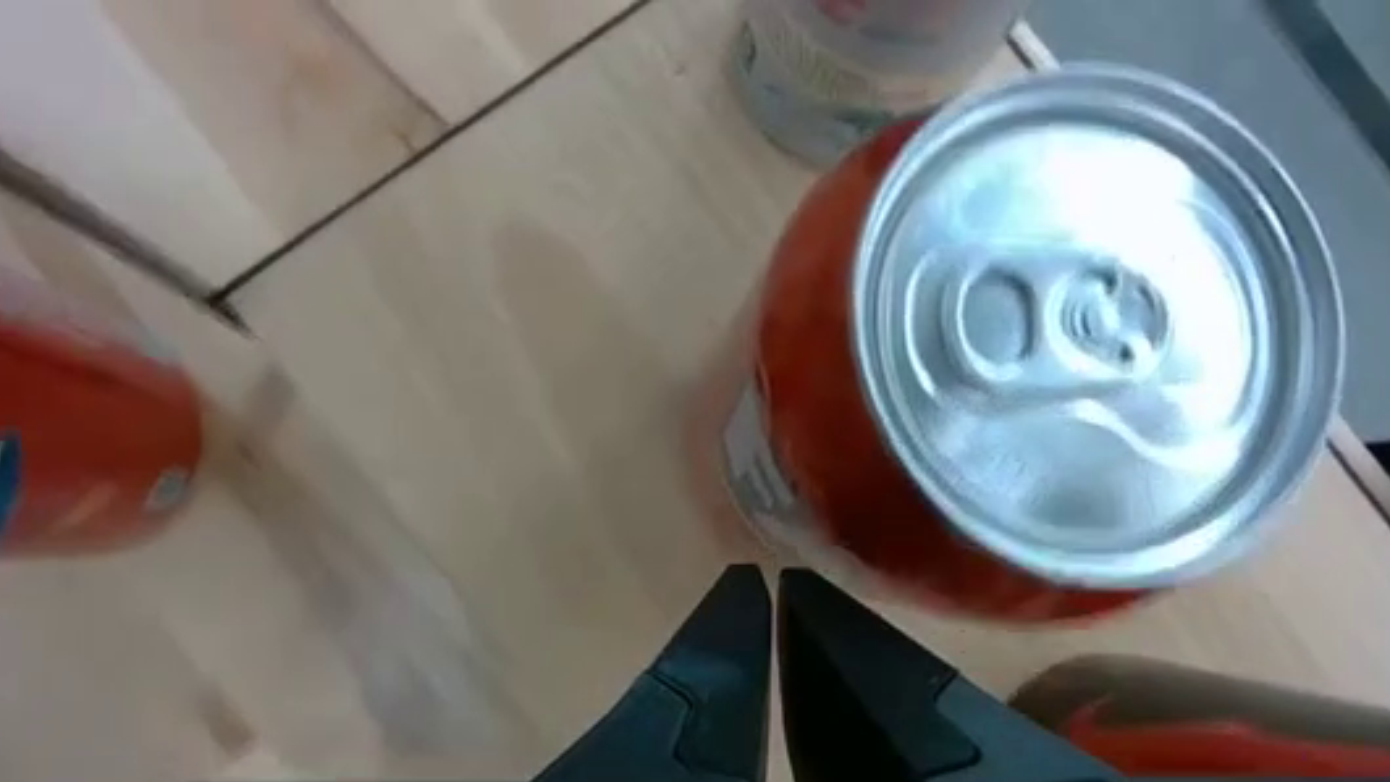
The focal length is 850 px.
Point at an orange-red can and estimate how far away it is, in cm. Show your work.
Position in the image: (1026, 368)
Opposite edges: (1006, 619), (1096, 65)
Span in pixels = √((1096 − 1006)² + (619 − 65)²) = 561 px
Actual span ≈ 7.6 cm
Distance from the camera = focal length × actual span / span in pixels = 850 × 7.6 / 561 = 11.5 cm
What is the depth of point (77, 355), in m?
0.178
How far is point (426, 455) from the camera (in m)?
0.196
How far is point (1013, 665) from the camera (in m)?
0.209
